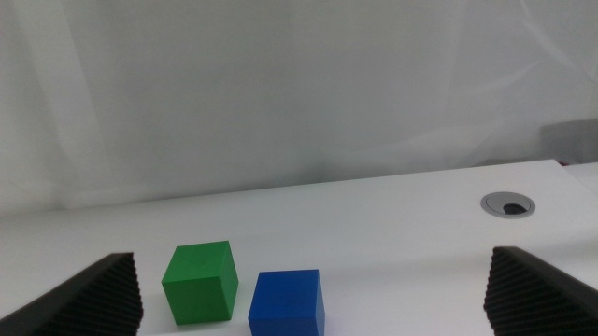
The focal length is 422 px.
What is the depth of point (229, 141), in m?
0.57
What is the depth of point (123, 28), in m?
0.50
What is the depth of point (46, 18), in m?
0.49
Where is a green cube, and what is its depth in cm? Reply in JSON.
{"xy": [198, 281], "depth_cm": 35.7}
